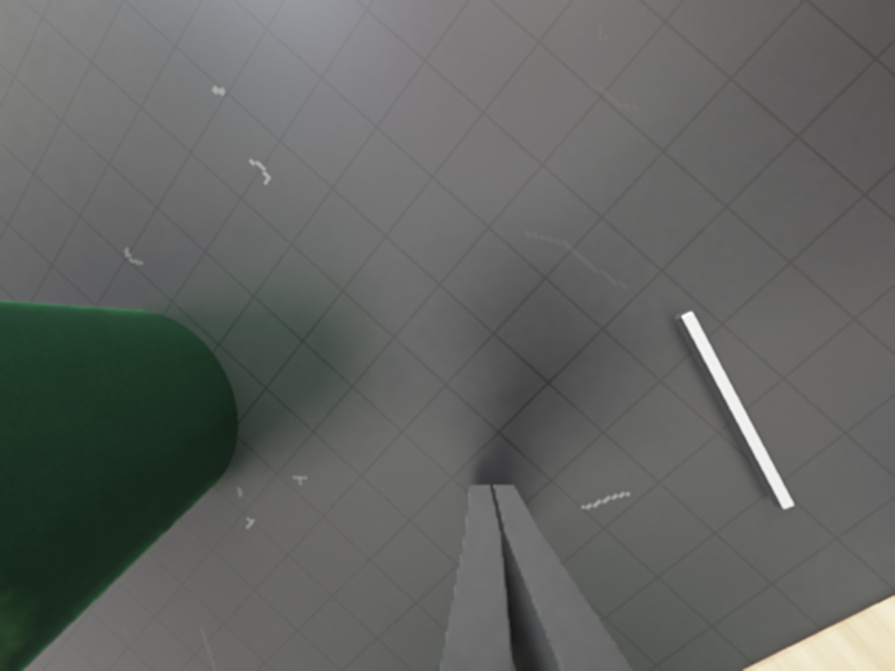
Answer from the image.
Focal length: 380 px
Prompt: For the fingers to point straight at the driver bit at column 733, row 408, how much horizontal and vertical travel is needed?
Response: Move 1.9 inches right and 1.2 inches up.

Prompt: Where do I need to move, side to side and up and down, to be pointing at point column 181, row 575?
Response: Roughly 3.6 inches left and 1.1 inches down.

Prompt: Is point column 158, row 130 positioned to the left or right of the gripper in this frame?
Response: Left, I think.

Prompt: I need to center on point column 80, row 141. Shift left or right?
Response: That's left.

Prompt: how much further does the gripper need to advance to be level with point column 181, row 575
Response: Approx. 0.8 inches.

